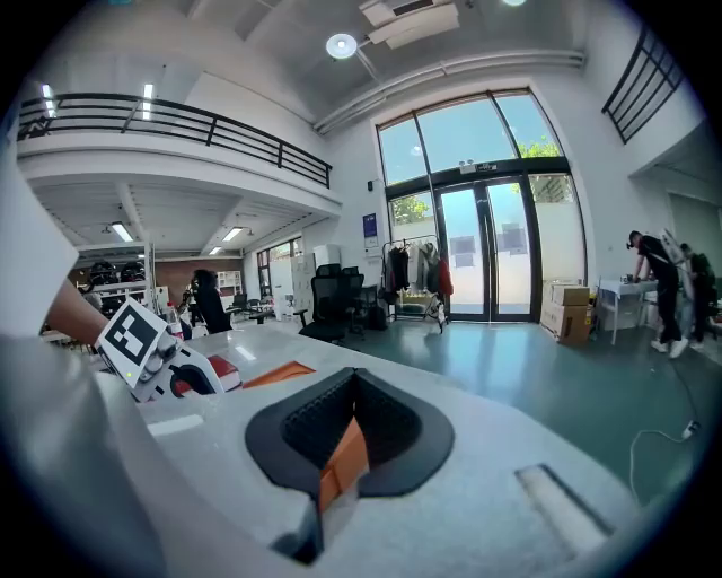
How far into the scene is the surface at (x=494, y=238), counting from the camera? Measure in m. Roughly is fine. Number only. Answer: 2.31
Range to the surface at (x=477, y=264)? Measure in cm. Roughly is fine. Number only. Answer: 252
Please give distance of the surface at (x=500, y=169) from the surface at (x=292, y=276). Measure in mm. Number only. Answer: 4782
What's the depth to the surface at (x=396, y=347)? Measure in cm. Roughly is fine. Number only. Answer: 214
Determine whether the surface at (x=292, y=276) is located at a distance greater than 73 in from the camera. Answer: Yes
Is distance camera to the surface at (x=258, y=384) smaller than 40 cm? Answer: Yes
